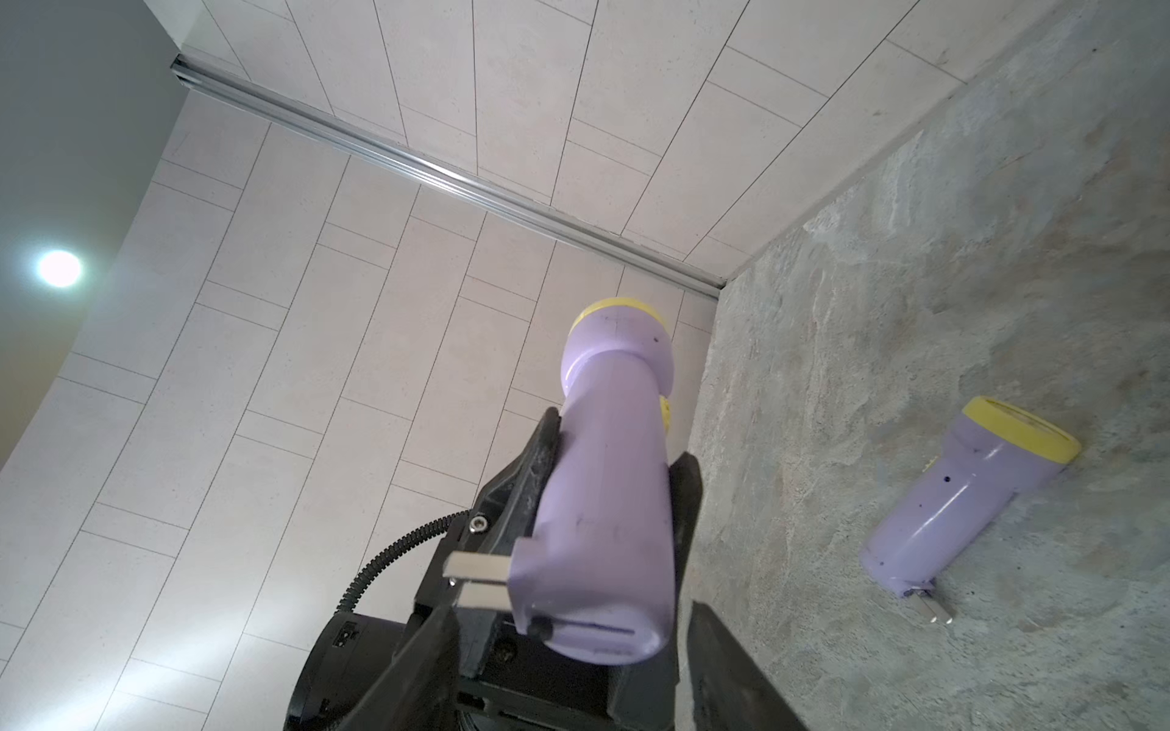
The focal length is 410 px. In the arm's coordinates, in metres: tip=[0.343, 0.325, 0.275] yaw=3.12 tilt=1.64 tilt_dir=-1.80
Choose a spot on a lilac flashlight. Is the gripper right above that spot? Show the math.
Lilac flashlight: pixel (1005, 450)
Where the gripper would land: (569, 621)
Error right in the picture ≈ 0.069 m
Error up in the picture ≈ 0.126 m
Picture right, in the arm's axes = (cos(yaw), sin(yaw)) = (cos(3.12), sin(3.12)) = (-1.000, 0.022)
Picture up, in the arm's axes = (-sin(yaw), cos(yaw)) = (-0.022, -1.000)
Move = error right × picture right + error up × picture up = 0.069 × (-1.000, 0.022) + 0.126 × (-0.022, -1.000) = (-0.072, -0.124) m
New position = tip + move = (0.343, 0.325) + (-0.072, -0.124) = (0.271, 0.201) m
Length of the move = √((-0.072)² + (-0.124)²) = 0.143 m
Lined up (within 0.02 m)? 0.143 ≥ 0.02, so no
